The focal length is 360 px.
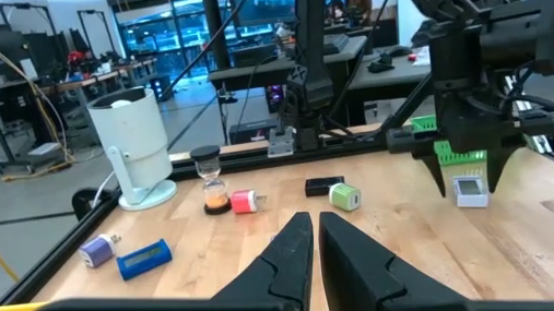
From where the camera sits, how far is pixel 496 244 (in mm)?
374

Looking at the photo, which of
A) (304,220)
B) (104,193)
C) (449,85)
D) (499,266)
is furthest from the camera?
(104,193)

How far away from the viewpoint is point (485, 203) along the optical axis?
44.6cm

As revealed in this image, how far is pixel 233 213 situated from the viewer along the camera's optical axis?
1.765 ft

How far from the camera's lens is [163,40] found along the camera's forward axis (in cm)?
453.9

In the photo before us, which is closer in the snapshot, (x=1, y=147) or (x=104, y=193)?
(x=104, y=193)

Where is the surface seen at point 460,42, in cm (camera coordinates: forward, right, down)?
(38.0, 19.8, -12.2)

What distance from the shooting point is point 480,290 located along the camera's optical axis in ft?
1.051

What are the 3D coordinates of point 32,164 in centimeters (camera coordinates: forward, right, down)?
(352.6, -245.0, 8.8)

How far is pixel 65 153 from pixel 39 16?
1.787 m

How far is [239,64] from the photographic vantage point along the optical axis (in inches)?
44.66

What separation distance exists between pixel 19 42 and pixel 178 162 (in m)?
3.841

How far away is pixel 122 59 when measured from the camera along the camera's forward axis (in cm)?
451.2

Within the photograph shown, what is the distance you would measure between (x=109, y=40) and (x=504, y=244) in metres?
5.123

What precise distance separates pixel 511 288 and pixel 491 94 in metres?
0.199

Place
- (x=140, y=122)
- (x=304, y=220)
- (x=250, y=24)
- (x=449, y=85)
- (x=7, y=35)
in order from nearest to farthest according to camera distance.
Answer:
(x=304, y=220) < (x=449, y=85) < (x=140, y=122) < (x=250, y=24) < (x=7, y=35)

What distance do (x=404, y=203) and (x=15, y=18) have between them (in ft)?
16.366

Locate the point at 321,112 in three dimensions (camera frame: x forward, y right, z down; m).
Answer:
(0.693, 0.087, -0.083)

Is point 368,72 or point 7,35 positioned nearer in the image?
point 368,72

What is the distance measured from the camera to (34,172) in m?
3.586

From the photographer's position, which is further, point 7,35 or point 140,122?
point 7,35

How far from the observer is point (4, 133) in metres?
3.672

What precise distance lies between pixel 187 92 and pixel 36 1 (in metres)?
1.967
